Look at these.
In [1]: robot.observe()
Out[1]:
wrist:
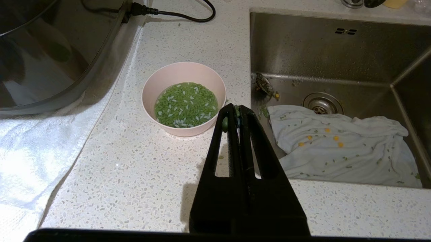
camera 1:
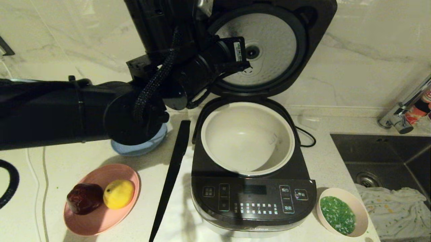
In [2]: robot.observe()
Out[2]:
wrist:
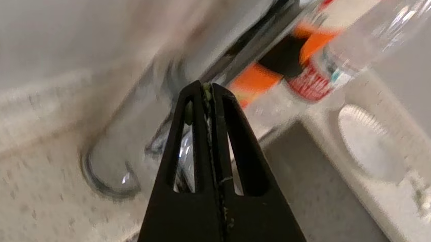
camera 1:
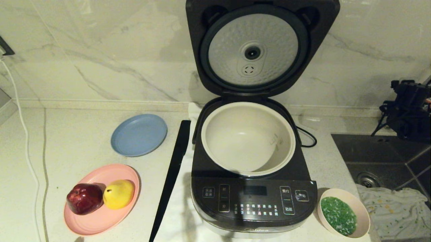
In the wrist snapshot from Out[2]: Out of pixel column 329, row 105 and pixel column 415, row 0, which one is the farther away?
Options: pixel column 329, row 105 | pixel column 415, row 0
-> pixel column 329, row 105
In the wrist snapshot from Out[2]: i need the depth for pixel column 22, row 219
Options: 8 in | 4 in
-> 8 in
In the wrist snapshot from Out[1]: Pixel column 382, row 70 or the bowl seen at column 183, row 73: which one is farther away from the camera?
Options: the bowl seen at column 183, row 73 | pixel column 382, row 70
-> pixel column 382, row 70
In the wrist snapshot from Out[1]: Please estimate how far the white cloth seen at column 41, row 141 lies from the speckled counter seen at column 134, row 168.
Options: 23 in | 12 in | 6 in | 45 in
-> 6 in
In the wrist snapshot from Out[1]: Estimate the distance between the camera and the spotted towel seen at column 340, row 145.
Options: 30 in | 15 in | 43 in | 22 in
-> 22 in
